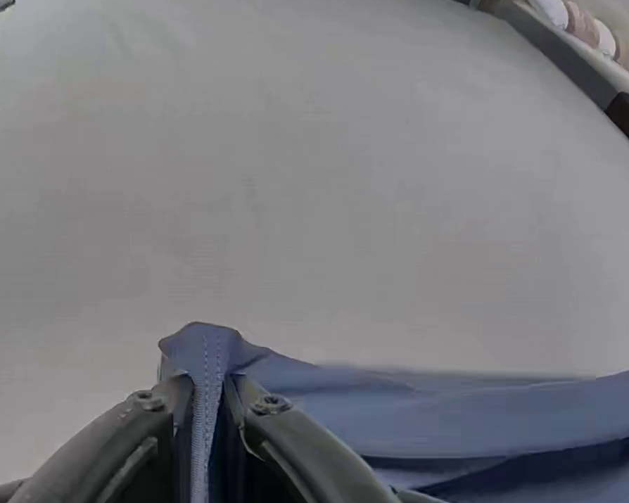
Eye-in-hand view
1. For the point at column 39, row 419 and the point at column 278, row 355, which is farther from the camera?
the point at column 278, row 355
2. Camera distance of the point at column 290, row 345?
243 millimeters
3. Report the depth value at the point at column 159, row 168.
298 millimeters
4. Does the point at column 335, row 151 lie beyond 200 millimeters of the camera? Answer yes or no.
yes
5. Which is closest to the camera between the point at column 45, row 364 and the point at column 494, row 314?
the point at column 45, row 364
